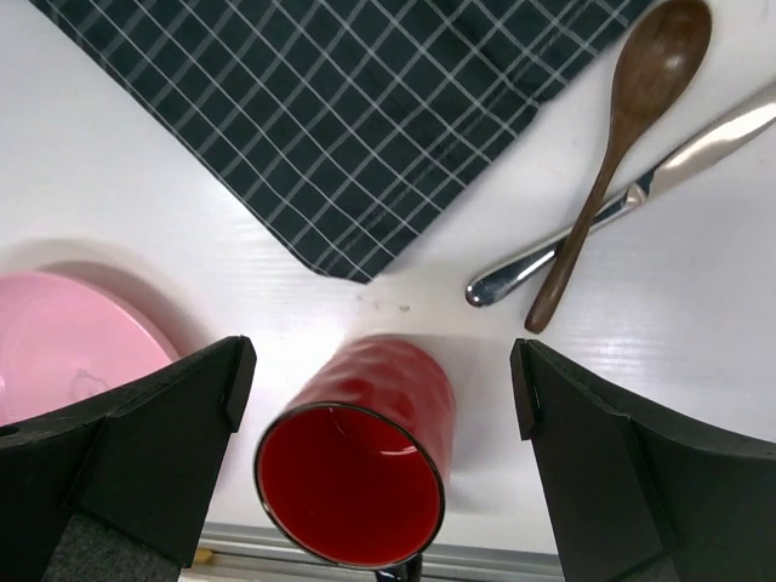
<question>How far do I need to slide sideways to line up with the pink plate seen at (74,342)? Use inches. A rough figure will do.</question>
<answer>Left 8 in</answer>
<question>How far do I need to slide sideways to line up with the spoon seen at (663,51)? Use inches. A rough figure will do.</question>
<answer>Right 5 in</answer>
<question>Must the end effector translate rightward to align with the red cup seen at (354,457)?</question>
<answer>Nope</answer>
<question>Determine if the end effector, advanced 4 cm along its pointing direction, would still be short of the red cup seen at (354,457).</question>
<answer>Nope</answer>
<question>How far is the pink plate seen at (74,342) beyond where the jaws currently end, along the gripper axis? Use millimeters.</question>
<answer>94 mm</answer>
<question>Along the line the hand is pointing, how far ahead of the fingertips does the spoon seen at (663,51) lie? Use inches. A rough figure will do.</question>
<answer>5 in</answer>
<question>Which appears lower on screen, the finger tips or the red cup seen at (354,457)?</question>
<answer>The red cup seen at (354,457)</answer>
